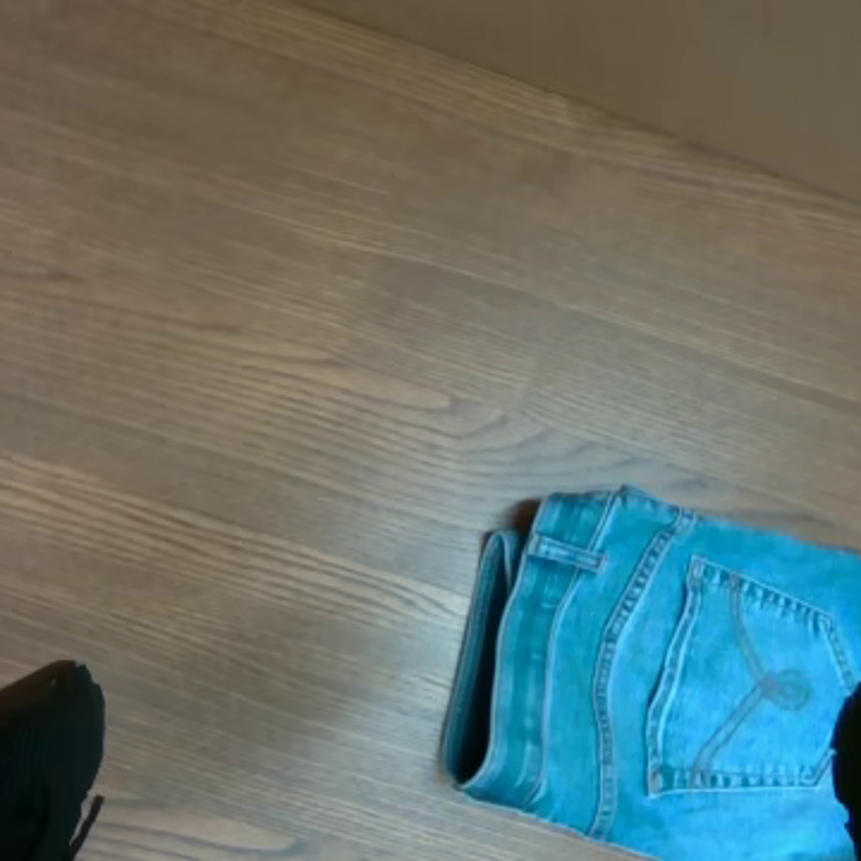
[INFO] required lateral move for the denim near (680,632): Right
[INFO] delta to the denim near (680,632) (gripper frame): Right by 5.1 inches, down by 10.2 inches and forward by 12.4 inches
